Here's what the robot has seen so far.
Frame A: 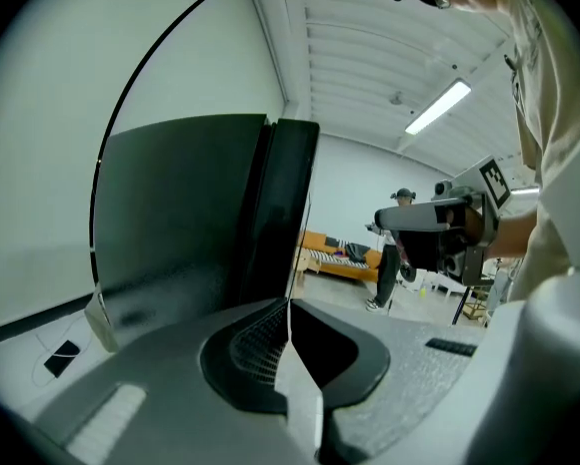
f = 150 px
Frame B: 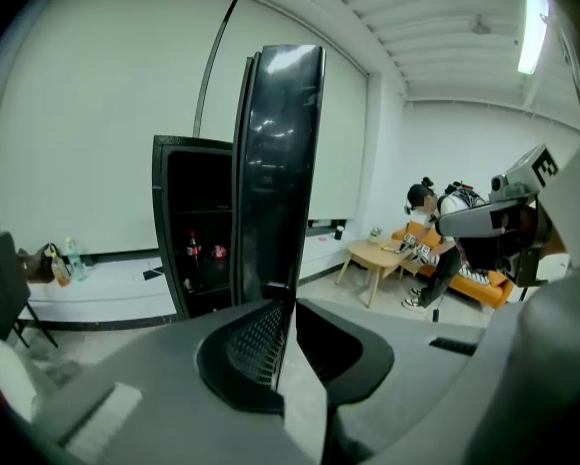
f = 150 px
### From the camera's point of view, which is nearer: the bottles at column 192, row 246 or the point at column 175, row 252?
point at column 175, row 252

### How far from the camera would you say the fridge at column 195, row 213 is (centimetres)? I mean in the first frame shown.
12.1

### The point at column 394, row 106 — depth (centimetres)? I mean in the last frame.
144.6

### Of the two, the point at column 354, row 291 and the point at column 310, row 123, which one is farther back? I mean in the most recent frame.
point at column 354, row 291

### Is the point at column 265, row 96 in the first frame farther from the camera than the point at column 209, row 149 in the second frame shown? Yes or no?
Yes

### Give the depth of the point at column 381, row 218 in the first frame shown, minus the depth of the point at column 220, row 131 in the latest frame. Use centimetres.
-65.2

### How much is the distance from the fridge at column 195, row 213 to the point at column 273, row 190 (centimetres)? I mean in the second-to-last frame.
7.3

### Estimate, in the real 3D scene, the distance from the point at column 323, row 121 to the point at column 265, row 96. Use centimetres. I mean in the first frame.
174.8

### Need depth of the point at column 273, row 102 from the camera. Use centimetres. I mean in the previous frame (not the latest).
145.0

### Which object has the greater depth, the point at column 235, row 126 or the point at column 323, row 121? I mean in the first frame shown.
point at column 323, row 121

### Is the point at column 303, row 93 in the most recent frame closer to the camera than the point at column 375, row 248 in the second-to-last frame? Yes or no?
Yes

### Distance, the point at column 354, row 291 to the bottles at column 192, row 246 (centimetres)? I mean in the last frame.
147.4

